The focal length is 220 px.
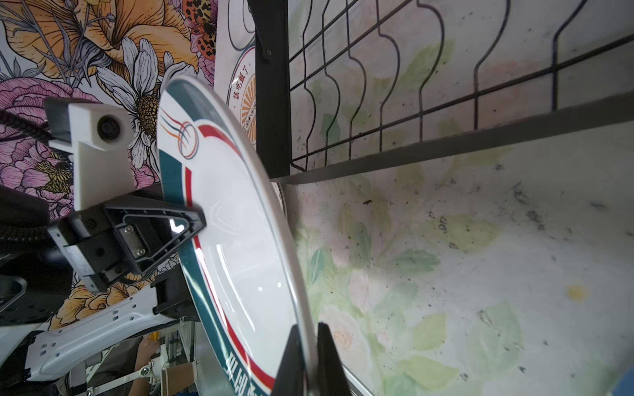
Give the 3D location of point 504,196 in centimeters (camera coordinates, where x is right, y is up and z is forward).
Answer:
(13.7, 0.9, 15.7)

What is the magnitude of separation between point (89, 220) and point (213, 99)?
168mm

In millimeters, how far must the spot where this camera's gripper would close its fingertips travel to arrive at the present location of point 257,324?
80

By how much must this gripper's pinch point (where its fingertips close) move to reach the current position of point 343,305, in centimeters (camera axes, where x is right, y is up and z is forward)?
(4.1, -5.9, 17.8)

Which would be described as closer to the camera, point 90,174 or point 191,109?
point 191,109

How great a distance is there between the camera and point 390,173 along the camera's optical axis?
0.221 metres

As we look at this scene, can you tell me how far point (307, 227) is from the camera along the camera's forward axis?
0.322m

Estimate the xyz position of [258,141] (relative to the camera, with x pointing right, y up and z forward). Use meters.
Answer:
(-0.065, 0.080, 0.276)

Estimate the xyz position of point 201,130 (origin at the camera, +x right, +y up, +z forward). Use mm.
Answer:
(-67, 46, 137)

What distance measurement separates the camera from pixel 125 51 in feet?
1.756

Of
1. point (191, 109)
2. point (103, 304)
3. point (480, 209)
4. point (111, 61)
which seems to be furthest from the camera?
point (103, 304)

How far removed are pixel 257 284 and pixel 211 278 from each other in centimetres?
7.3

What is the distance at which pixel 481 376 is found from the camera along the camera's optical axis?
169 millimetres

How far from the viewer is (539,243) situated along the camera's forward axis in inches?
5.67

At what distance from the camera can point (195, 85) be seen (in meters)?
0.102

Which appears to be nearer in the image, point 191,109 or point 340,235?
point 191,109

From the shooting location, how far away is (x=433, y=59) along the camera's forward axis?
0.184 meters

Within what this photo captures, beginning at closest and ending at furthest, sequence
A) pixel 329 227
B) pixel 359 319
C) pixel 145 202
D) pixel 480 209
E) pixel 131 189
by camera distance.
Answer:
pixel 480 209, pixel 145 202, pixel 131 189, pixel 359 319, pixel 329 227

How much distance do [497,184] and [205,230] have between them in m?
0.228

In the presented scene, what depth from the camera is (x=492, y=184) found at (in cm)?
16.2

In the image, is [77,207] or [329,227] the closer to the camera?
[77,207]

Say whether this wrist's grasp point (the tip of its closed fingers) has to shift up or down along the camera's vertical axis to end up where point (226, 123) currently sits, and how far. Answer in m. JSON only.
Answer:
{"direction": "up", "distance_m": 0.081}

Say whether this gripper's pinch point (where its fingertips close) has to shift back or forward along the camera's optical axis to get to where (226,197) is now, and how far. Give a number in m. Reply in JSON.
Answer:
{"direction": "forward", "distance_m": 0.059}

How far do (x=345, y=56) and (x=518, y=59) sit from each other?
0.163 meters

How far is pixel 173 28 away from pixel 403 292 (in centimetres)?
77.7

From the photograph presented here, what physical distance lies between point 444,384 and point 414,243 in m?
0.112

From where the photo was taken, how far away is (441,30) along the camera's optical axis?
0.587 ft
